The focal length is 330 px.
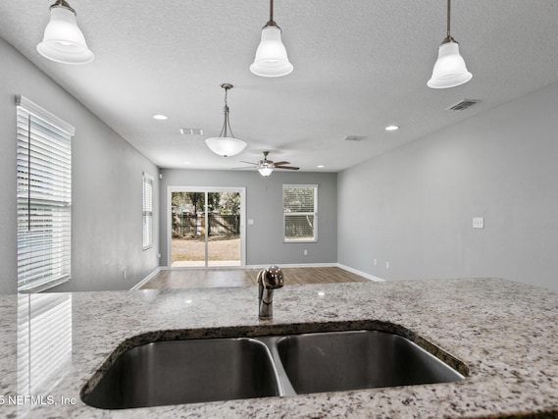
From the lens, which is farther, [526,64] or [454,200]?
[454,200]

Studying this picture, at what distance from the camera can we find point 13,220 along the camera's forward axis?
2.31 m

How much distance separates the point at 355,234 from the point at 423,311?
21.0 ft

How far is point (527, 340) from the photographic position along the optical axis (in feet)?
2.99

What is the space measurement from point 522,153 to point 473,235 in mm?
1104

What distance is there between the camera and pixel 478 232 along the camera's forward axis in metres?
3.87

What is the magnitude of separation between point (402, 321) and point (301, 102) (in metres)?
2.79

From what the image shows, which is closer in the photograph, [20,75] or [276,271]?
[276,271]

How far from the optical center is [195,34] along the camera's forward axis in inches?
85.1

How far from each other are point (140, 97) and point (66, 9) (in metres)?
2.11

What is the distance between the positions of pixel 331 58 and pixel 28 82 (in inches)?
91.9

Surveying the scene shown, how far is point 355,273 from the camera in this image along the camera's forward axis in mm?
7365

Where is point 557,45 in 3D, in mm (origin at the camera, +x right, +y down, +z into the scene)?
(1970, -1158, 2298)

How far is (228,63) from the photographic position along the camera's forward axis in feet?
8.40

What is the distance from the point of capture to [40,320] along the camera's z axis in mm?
1077

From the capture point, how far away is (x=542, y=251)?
307cm

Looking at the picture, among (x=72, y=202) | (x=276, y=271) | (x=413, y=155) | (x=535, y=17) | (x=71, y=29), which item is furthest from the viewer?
(x=413, y=155)

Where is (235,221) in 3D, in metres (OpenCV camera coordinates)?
(-1.07, 0.29, 8.14)

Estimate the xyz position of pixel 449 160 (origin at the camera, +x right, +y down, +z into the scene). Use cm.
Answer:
(228, -65, 435)

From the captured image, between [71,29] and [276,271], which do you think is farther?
[71,29]

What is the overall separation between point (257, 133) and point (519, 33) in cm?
318

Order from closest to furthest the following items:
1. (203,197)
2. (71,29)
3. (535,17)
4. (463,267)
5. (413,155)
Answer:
(71,29), (535,17), (463,267), (413,155), (203,197)

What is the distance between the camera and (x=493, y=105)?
354cm
